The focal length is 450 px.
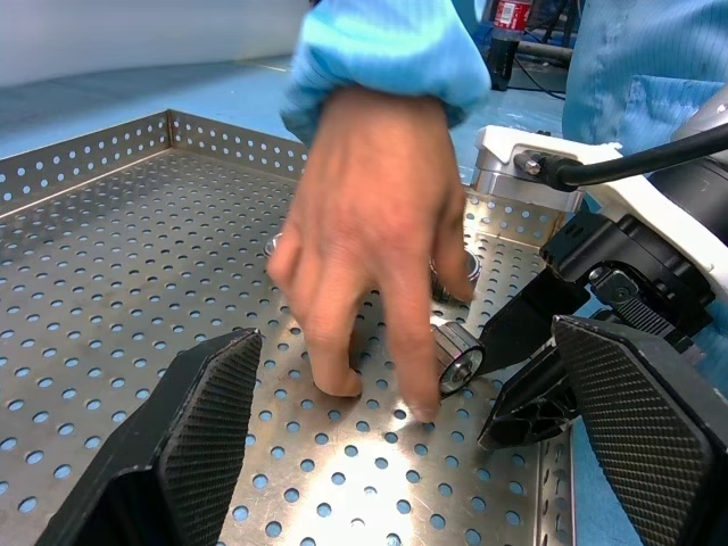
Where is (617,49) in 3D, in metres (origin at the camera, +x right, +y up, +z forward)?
(0.208, 0.189, 0.361)

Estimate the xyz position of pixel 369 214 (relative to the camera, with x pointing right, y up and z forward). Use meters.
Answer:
(0.003, 0.028, 0.194)

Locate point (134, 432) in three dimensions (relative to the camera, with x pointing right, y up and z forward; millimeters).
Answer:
(-33, -22, 65)

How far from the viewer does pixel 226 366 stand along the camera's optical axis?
85 millimetres

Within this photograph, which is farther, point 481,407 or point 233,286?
point 233,286

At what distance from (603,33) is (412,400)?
0.362 meters

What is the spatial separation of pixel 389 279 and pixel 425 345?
3.3 cm

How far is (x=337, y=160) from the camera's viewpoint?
0.667 ft

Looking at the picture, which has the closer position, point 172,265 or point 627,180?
point 627,180

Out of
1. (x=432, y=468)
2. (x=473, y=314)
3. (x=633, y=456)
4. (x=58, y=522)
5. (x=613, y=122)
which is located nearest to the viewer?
(x=58, y=522)

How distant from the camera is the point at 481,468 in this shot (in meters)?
0.213

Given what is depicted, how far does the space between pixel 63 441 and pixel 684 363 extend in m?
0.235

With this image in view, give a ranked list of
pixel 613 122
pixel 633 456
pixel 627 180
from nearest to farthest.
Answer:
pixel 633 456
pixel 627 180
pixel 613 122

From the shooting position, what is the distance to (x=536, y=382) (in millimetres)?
180

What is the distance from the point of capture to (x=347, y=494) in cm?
19.7

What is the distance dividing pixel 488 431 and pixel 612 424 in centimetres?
12.7

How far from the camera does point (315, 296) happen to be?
0.209m

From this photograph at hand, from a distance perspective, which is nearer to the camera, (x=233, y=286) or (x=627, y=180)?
(x=627, y=180)

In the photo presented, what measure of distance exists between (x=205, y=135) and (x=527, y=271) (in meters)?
0.345

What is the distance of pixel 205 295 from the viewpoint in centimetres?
29.5

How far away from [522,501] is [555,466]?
1.01 inches

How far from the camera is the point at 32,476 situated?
0.614 feet

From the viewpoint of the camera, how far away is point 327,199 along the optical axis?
20.5 centimetres
